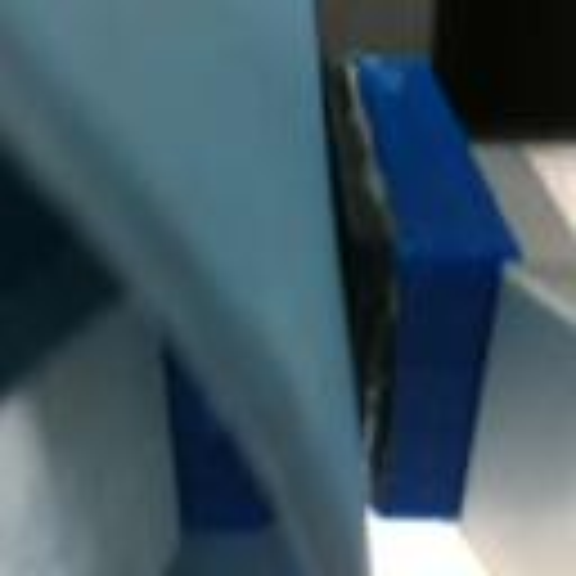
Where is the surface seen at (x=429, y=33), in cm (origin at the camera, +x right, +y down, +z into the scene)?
(16.0, -21.5, 63.6)

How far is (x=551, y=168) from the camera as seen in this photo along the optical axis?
0.658 meters

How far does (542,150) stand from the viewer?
65.6cm

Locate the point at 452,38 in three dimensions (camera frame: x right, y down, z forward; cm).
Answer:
(18.7, -21.2, 64.0)

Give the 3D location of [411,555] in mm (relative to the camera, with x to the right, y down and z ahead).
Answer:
(165, 270, 751)

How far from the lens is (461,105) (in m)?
0.649

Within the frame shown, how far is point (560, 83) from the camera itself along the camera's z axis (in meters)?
0.660

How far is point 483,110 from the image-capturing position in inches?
25.66

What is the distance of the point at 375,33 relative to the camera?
0.634 metres

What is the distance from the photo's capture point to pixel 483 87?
0.650m

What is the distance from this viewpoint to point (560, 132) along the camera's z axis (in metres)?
0.666

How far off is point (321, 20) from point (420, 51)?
11.7 cm

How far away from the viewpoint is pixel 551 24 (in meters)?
0.650
